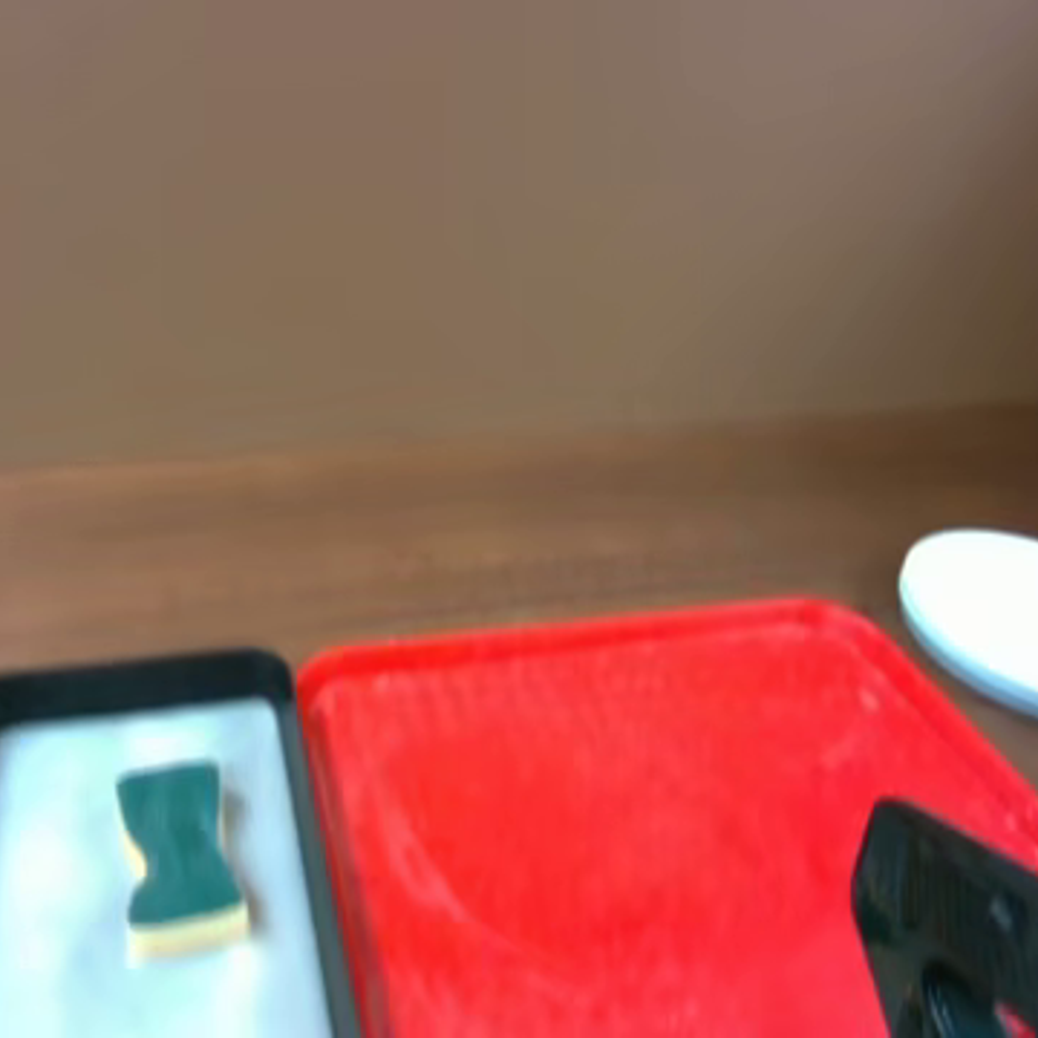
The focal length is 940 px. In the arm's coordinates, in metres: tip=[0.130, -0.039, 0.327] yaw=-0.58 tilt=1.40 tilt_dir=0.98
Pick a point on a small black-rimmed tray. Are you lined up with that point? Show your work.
Small black-rimmed tray: at (38, 976)
Spot straight below the gripper: below the image
Offset right in the image ≈ -0.142 m
Offset up in the image ≈ 0.164 m
Image right, in the arm's axes = (cos(yaw), sin(yaw)) = (cos(-0.58), sin(-0.58)) = (0.836, -0.548)
Image up, in the arm's axes = (-sin(yaw), cos(yaw)) = (0.548, 0.836)
Move = offset right × image right + offset up × image up = -0.142 × (0.836, -0.548) + 0.164 × (0.548, 0.836) = (-0.029, 0.215) m
Target = tip + move = (0.130, -0.039) + (-0.029, 0.215) = (0.101, 0.176) m
Length of the move = √((-0.029)² + 0.215²) = 0.217 m
Lined up (within 0.02 m)? 0.217 ≥ 0.02, so no
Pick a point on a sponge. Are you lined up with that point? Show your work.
Sponge: at (188, 912)
Spot straight below the gripper: below the image
Offset right in the image ≈ -0.075 m
Offset up in the image ≈ 0.184 m
Image right, in the arm's axes = (cos(yaw), sin(yaw)) = (cos(-0.58), sin(-0.58)) = (0.836, -0.548)
Image up, in the arm's axes = (-sin(yaw), cos(yaw)) = (0.548, 0.836)
Move = offset right × image right + offset up × image up = -0.075 × (0.836, -0.548) + 0.184 × (0.548, 0.836) = (0.038, 0.195) m
Target = tip + move = (0.130, -0.039) + (0.038, 0.195) = (0.168, 0.156) m
Length of the move = √(0.038² + 0.195²) = 0.199 m
Lined up (within 0.02 m)? 0.199 ≥ 0.02, so no
